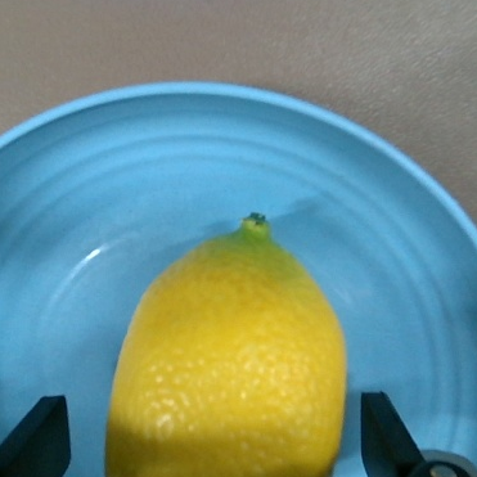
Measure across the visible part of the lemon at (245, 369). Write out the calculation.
True size ≈ 5.5 cm
Opposite edges: (116, 369), (346, 369)
Size in pixels = 346 − 116 = 230 px
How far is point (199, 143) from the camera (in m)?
0.14
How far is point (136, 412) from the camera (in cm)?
11.0
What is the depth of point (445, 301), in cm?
14.7
